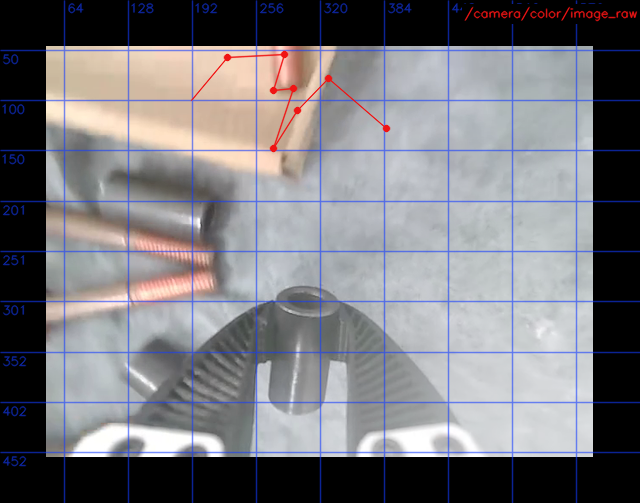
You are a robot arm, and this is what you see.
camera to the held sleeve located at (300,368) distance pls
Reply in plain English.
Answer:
4 inches.
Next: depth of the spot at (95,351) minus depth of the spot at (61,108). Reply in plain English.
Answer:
2 inches behind.
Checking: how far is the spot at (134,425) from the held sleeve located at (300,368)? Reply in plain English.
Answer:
Somewhere around 2 inches.
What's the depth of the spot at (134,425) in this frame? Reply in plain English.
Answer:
I'd say 3 inches.
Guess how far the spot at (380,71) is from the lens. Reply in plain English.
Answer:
5 inches or so.
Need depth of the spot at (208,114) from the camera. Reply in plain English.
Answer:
Estimated at 5 inches.
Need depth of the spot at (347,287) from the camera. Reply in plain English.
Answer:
Estimated at 6 inches.
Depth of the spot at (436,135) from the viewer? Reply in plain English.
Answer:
Maybe 5 inches.
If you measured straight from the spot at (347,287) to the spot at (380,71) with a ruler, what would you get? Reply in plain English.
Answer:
3 inches or so.
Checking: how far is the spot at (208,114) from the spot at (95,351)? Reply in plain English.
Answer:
Close to 4 inches.
